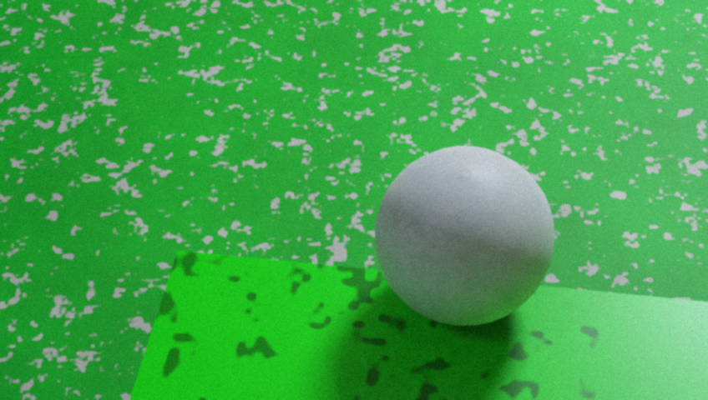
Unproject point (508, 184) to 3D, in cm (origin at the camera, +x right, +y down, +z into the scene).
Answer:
(3.8, -0.4, 33.3)

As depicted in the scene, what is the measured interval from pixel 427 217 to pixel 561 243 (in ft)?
0.21

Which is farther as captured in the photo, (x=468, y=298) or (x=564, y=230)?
(x=564, y=230)

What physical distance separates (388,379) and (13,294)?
0.11 m

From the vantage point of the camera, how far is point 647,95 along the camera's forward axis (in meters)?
0.42

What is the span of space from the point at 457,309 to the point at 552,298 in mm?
41

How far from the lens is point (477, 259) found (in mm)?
327

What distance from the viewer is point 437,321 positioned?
0.35 metres

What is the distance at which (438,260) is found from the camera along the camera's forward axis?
32.9 centimetres

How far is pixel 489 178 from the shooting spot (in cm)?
33.2

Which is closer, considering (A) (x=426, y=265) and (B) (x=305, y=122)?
(A) (x=426, y=265)

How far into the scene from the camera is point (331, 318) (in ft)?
1.19

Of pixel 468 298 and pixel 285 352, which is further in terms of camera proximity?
pixel 285 352

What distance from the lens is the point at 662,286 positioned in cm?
36.7

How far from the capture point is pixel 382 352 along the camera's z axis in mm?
354

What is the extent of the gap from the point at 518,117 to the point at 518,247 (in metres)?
0.09

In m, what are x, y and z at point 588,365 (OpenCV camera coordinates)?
(0.061, 0.043, 0.349)
